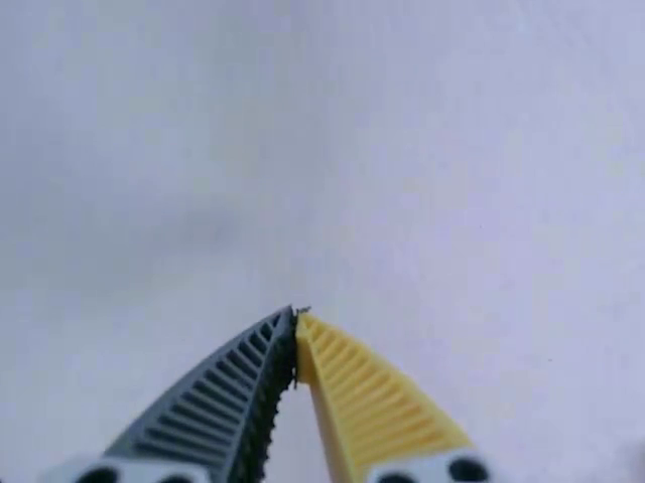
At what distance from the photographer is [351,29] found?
17.3 centimetres

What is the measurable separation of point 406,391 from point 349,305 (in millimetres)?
84

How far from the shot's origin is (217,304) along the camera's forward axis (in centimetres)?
18.5

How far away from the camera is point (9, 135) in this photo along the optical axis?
189 millimetres

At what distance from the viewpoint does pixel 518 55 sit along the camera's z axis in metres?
0.169

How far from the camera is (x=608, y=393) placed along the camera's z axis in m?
0.174

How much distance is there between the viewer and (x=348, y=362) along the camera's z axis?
10.7 centimetres

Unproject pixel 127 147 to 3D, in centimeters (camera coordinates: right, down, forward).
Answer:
(-8.0, -3.9, 18.4)

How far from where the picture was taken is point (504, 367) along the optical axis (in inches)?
6.94

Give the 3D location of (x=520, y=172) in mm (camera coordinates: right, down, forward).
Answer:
(73, -27, 171)

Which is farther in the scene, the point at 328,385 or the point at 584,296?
the point at 584,296

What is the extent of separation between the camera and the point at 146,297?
0.616 ft

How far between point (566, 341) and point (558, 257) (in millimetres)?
33

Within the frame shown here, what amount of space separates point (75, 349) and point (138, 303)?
3.5 cm

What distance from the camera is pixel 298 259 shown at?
180mm

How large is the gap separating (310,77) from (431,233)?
7.6 cm

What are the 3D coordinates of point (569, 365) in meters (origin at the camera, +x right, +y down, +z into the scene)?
(0.094, 0.047, 0.174)

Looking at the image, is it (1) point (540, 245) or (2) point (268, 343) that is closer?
(2) point (268, 343)

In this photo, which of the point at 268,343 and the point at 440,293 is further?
the point at 440,293

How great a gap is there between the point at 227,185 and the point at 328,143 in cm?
4.3

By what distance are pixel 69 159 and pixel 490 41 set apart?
0.172 meters
